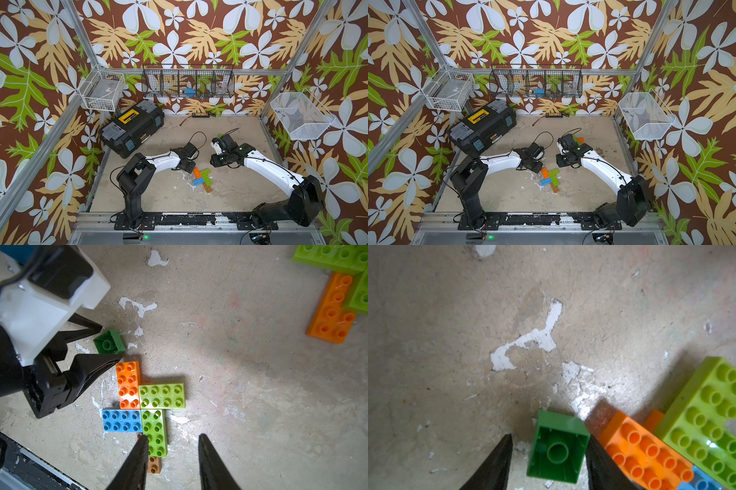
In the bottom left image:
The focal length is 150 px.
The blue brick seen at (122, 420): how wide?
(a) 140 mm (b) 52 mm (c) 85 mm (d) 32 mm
d

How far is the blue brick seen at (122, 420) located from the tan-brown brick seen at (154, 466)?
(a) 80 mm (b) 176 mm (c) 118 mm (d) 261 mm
a

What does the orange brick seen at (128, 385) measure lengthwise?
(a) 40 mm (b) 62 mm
b

